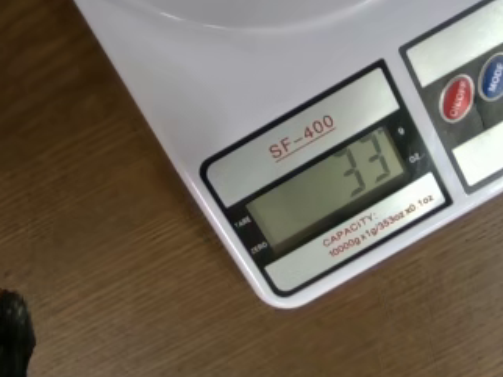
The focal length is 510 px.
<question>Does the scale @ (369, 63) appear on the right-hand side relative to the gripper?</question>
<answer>Yep.</answer>
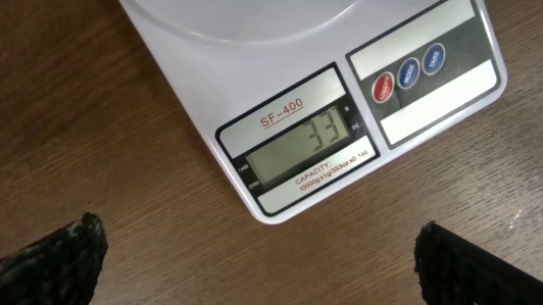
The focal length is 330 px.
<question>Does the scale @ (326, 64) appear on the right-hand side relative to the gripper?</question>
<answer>Yep.</answer>
